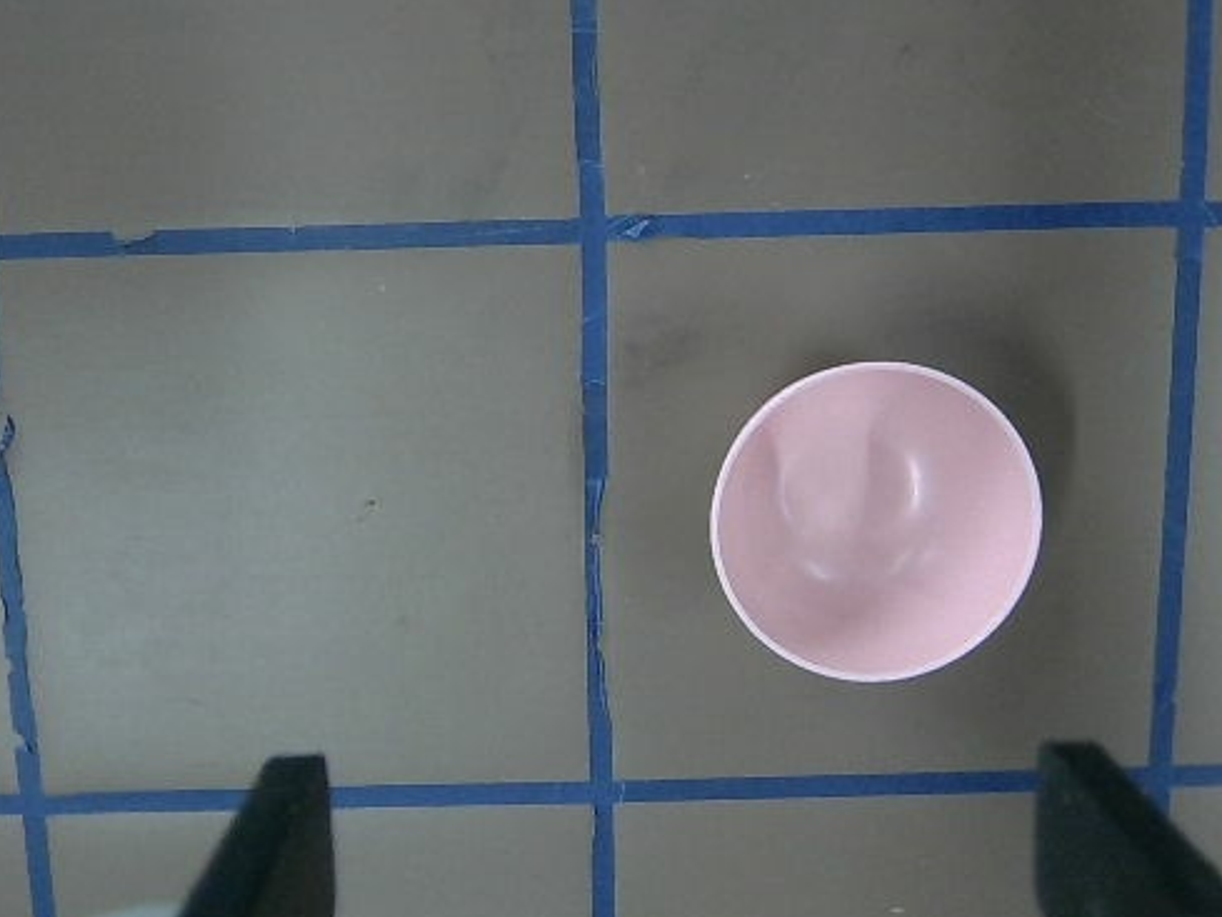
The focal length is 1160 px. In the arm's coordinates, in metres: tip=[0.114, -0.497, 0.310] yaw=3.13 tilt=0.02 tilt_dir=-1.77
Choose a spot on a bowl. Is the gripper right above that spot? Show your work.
Bowl: at (875, 498)
Where the gripper would land: (623, 438)
Error right in the image ≈ 0.101 m
Error up in the image ≈ -0.027 m
Image right, in the arm's axes = (cos(yaw), sin(yaw)) = (cos(3.13), sin(3.13)) = (-1.000, 0.012)
Image up, in the arm's axes = (-sin(yaw), cos(yaw)) = (-0.012, -1.000)
Move = error right × image right + error up × image up = 0.101 × (-1.000, 0.012) + (-0.027) × (-0.012, -1.000) = (-0.101, 0.028) m
Goal = tip + move = (0.114, -0.497) + (-0.101, 0.028) = (0.013, -0.469) m
Distance to move = √((-0.101)² + 0.028²) = 0.105 m
Lined up (within 0.02 m)? 0.105 ≥ 0.02, so no
